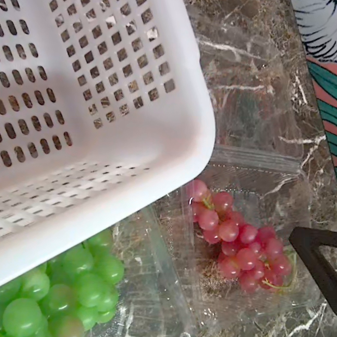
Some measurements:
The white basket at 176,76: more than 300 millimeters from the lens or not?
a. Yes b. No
b
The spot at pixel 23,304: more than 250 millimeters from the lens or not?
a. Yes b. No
b
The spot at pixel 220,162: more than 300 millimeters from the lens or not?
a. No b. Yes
b
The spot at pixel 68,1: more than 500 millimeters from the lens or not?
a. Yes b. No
b
